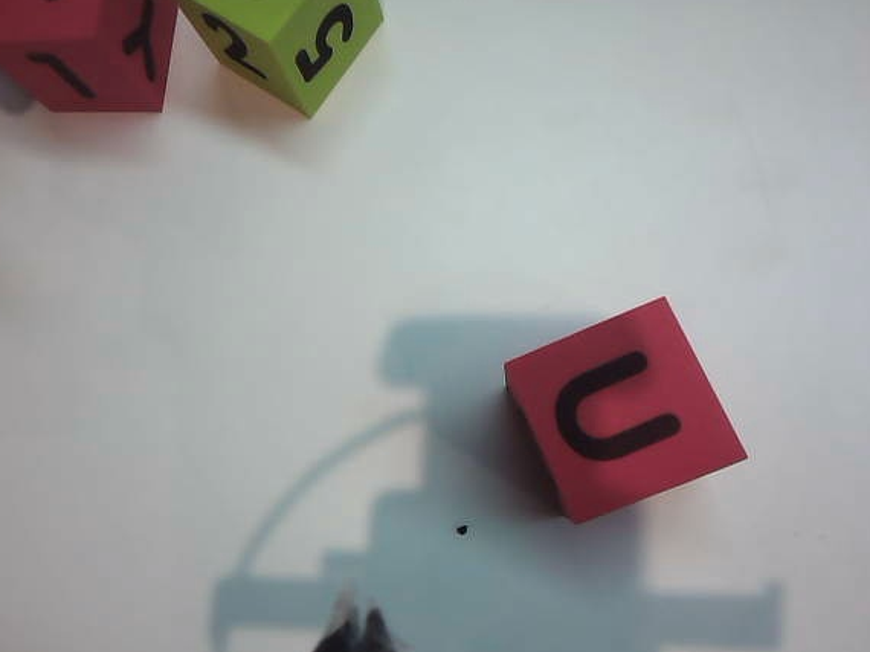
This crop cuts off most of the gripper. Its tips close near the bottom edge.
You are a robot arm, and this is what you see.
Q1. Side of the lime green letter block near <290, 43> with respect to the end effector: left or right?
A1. Left.

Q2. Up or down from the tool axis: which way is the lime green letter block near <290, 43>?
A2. Up.

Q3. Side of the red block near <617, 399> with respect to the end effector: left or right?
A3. Right.

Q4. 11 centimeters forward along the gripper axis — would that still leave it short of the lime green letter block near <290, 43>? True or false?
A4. true

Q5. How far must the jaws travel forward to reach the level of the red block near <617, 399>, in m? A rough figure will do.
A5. Roughly 0.10 meters.

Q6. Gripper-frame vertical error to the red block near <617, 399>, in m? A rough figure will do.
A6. Down by 0.03 meters.

